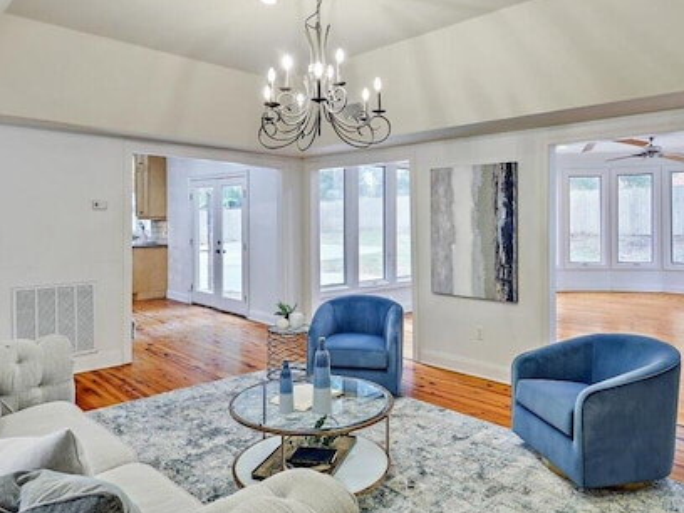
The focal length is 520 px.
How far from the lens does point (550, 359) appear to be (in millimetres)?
3338

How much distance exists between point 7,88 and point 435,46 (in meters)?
3.36

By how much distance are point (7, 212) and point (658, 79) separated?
5.15 metres

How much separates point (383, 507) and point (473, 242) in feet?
9.18

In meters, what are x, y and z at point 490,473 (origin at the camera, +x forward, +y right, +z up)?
(3.01, 0.85, -1.22)

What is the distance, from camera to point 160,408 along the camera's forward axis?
4.14 m

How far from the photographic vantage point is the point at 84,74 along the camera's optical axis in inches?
169

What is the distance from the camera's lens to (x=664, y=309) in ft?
26.1

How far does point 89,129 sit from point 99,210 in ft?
2.65

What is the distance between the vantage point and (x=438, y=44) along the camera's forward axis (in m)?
4.13

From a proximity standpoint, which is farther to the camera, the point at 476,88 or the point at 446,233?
the point at 446,233

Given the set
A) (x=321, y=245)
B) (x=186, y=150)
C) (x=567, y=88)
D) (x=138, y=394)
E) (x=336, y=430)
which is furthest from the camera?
(x=321, y=245)

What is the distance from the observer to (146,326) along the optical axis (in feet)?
24.0

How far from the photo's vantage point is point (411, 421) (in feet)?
12.4

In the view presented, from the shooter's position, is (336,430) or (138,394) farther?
(138,394)

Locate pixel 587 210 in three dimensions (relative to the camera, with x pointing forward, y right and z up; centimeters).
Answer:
(1015, 491, 94)

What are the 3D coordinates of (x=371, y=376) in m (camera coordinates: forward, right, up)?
(4.23, 0.24, -0.95)

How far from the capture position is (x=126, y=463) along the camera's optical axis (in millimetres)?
2354

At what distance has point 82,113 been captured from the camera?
4421mm

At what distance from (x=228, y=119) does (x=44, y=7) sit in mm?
2000

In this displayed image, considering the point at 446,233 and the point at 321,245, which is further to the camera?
the point at 321,245

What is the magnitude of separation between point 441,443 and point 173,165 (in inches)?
296

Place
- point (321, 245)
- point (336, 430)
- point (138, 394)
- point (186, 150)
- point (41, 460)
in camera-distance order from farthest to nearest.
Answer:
1. point (321, 245)
2. point (186, 150)
3. point (138, 394)
4. point (336, 430)
5. point (41, 460)
